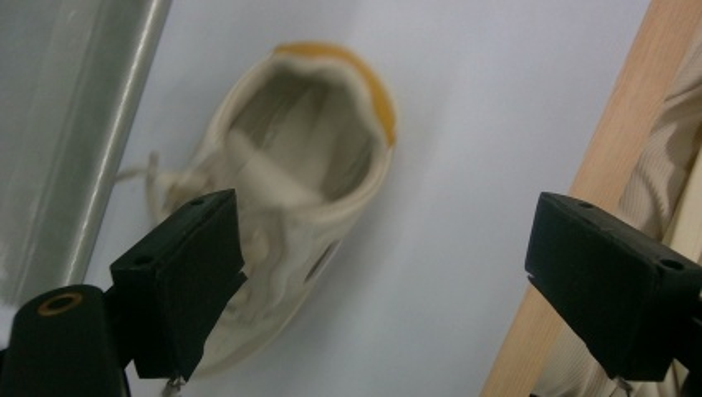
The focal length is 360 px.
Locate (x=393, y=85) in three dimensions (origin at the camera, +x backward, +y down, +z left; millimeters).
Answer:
(-175, -56, -20)

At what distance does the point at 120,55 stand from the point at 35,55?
0.040 metres

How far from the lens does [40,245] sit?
0.176 metres

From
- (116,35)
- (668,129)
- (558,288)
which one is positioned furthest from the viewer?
(668,129)

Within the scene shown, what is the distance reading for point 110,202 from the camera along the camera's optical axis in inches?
6.98

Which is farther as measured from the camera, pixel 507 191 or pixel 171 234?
pixel 507 191

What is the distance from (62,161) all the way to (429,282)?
19.1 cm

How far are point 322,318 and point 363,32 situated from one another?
0.144 meters

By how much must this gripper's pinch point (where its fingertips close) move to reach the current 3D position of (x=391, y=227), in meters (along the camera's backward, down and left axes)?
(-0.068, 0.007, -0.011)

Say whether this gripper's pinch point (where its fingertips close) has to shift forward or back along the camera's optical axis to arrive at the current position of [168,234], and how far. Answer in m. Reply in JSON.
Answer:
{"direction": "back", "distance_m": 0.039}

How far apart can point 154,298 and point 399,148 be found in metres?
0.136

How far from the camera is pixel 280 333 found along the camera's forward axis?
187 millimetres

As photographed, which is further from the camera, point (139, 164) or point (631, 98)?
point (631, 98)

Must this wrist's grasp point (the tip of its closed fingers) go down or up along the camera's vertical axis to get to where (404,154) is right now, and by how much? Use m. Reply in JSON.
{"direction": "up", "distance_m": 0.029}

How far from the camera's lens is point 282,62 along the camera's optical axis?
0.162 m

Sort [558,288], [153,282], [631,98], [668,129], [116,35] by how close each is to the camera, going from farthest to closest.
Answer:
[668,129] > [631,98] > [116,35] > [558,288] > [153,282]

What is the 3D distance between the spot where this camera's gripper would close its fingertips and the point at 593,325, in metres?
0.060

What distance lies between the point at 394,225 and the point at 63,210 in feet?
0.536

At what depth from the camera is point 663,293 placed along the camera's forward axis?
0.062m

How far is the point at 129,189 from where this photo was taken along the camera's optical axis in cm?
17.7

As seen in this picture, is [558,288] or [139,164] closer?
[558,288]

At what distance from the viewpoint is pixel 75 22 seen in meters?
0.167

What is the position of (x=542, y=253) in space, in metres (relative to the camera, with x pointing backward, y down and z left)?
(-0.093, 0.014, -0.050)

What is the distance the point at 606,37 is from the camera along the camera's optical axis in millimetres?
176

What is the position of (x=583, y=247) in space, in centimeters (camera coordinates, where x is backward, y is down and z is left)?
(-7.9, 1.1, -5.1)

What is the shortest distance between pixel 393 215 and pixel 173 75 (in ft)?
0.418

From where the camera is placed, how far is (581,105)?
0.584ft
